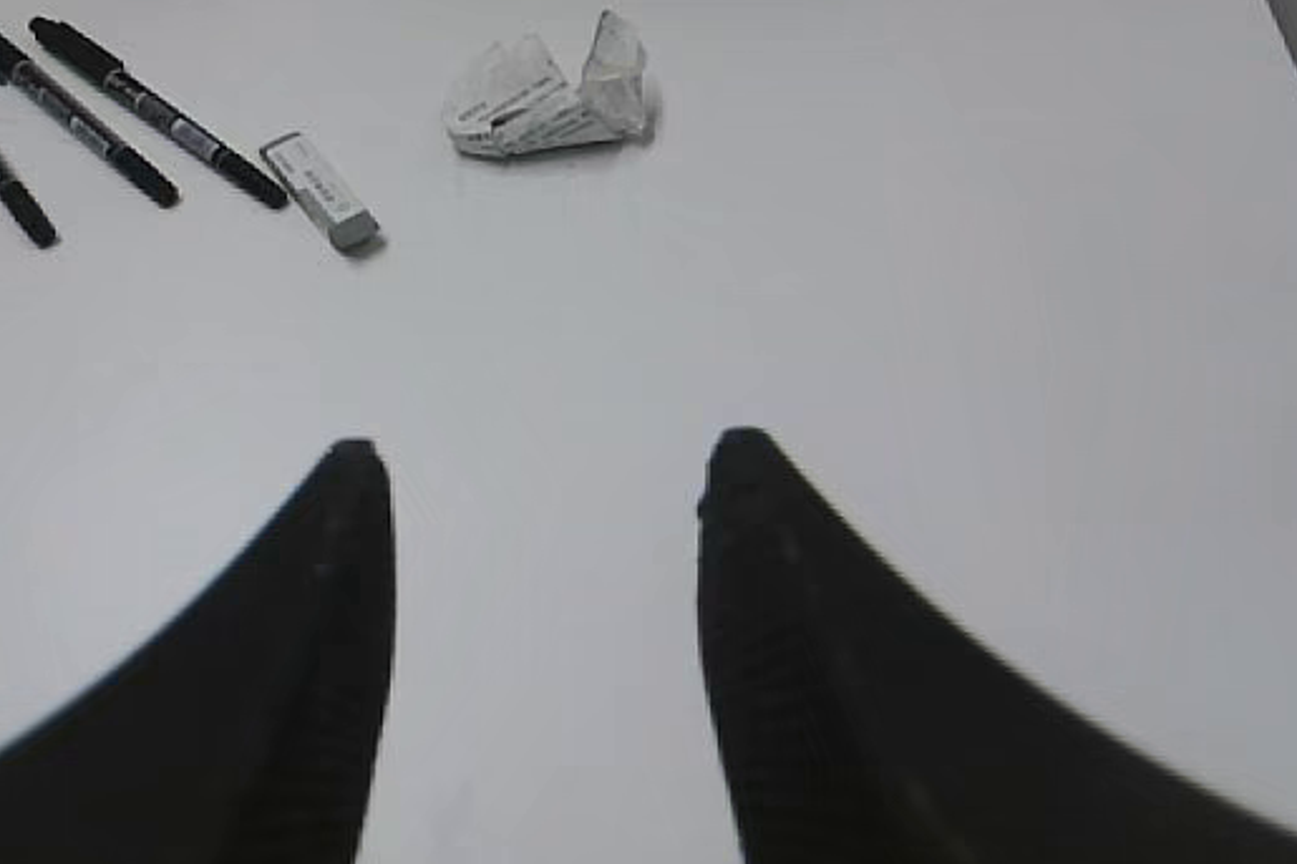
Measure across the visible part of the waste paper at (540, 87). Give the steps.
Physical span ~ 7.2 cm
Edge pixels: (445, 101), (645, 73)
Span in the image = sqrt((645 - 445)**2 + (101 - 73)**2) = 202 px
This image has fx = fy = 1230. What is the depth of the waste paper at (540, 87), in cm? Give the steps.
Depth = focal length * physical span / span in the image = 1230 * 7.2 / 202 = 43.8 cm
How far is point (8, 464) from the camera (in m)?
0.361
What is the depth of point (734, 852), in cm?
30.2
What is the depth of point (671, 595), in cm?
34.1
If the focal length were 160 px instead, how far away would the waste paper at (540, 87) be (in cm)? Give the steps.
Depth = focal length * physical span / span in the image = 160 * 7.2 / 202 = 5.7 cm
